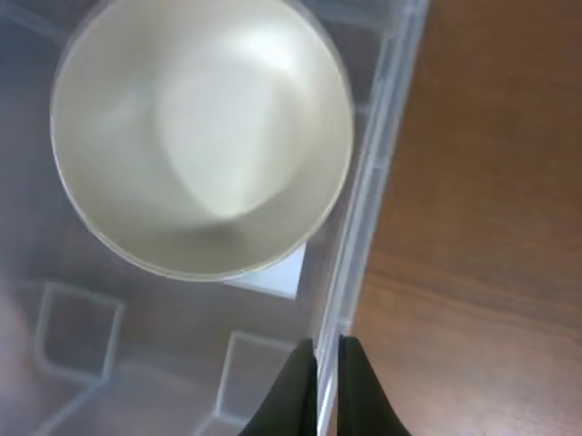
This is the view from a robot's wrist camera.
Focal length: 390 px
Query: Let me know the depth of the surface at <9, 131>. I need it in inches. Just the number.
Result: 14.9
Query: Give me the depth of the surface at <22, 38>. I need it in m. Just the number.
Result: 0.379
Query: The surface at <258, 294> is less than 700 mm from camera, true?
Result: yes
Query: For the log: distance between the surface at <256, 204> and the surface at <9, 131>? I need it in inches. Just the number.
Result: 9.9
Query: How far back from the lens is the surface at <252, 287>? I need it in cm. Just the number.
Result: 33.8
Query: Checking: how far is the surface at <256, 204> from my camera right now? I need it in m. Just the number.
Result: 0.316
